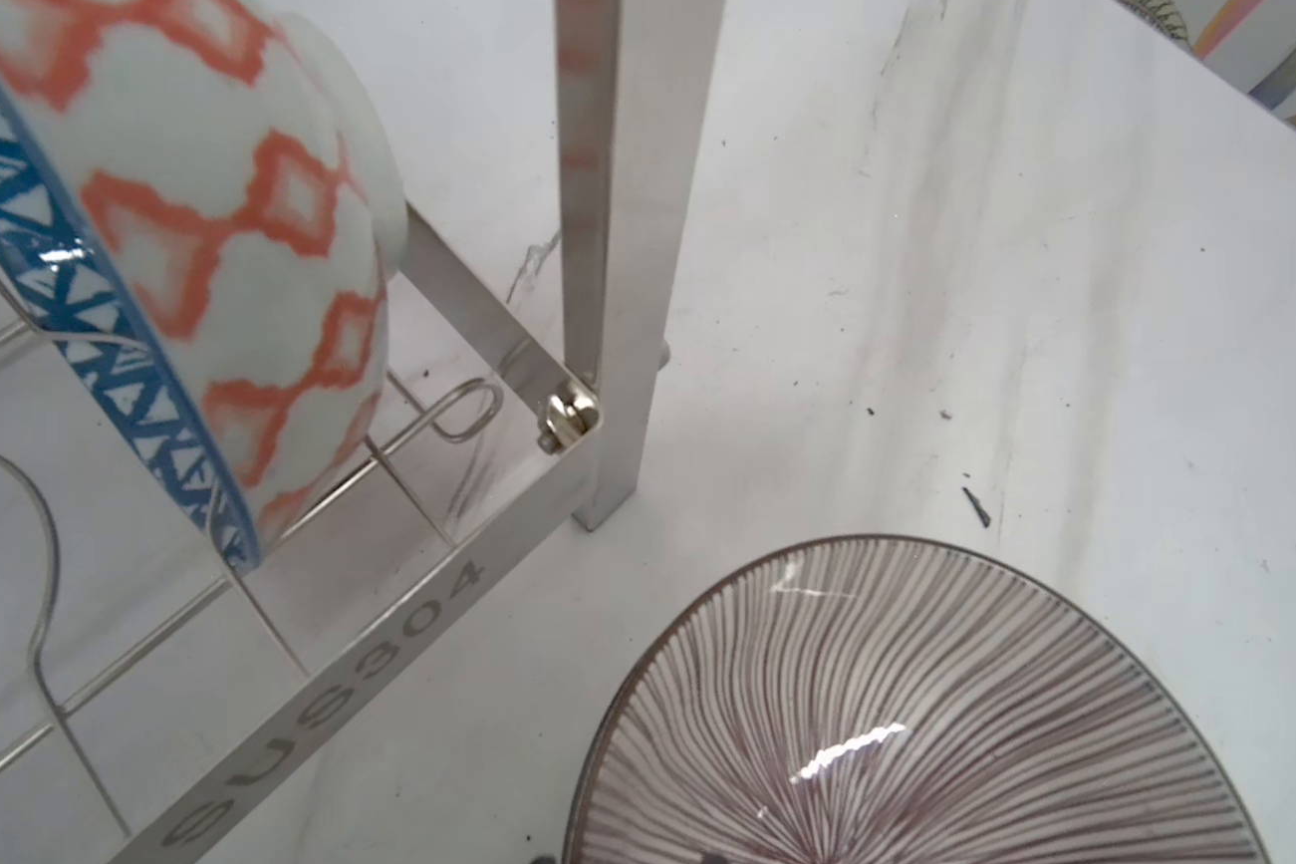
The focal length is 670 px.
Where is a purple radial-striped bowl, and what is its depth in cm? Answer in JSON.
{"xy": [978, 813], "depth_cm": 13.6}
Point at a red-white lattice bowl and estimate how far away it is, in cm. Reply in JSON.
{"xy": [224, 193], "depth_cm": 8.4}
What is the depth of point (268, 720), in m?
0.107
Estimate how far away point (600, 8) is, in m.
0.069
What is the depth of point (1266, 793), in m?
0.186
